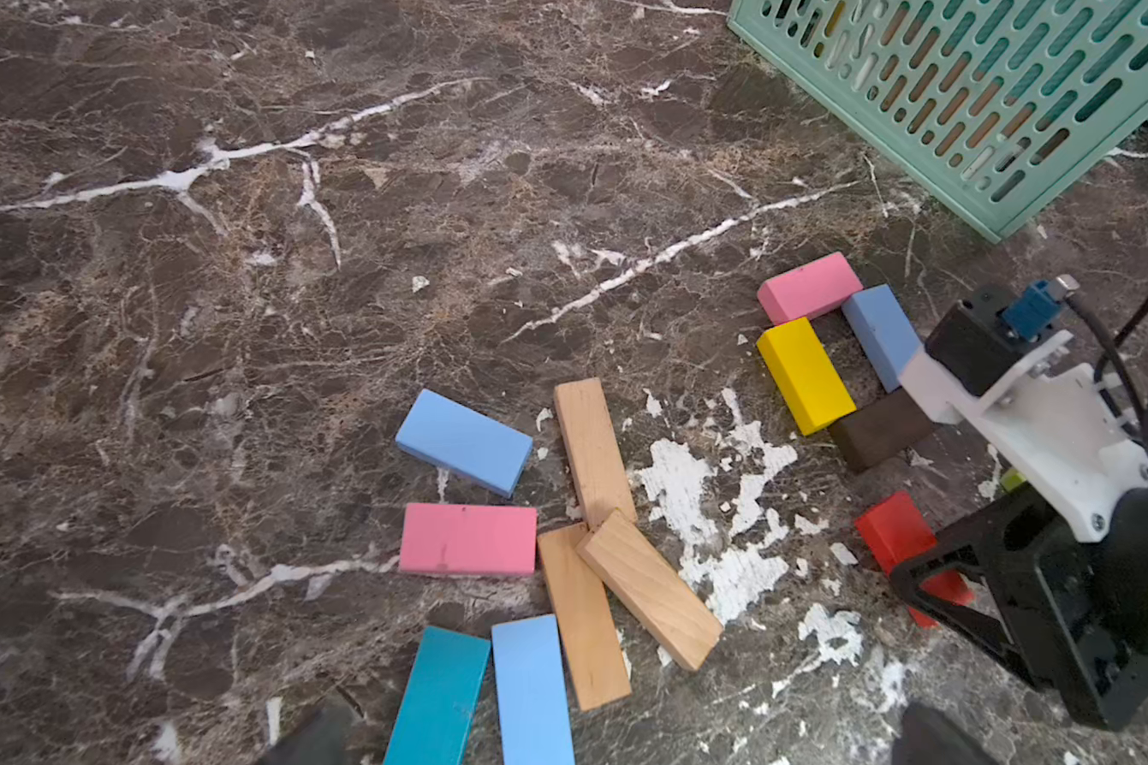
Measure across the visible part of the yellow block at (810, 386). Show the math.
True size ≈ 6.0 cm
Edges: (779, 326), (830, 424)
Size in pixels = sqrt((830 - 779)^2 + (424 - 326)^2) = 110 px
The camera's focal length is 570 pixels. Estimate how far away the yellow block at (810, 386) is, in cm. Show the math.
Depth = focal length * true size / size in pixels = 570 * 6.0 / 110 = 31.1 cm
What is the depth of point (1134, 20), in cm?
29.7
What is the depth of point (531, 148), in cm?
37.1
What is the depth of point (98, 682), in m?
0.234
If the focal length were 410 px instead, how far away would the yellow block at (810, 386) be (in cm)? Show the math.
Depth = focal length * true size / size in pixels = 410 * 6.0 / 110 = 22.4 cm
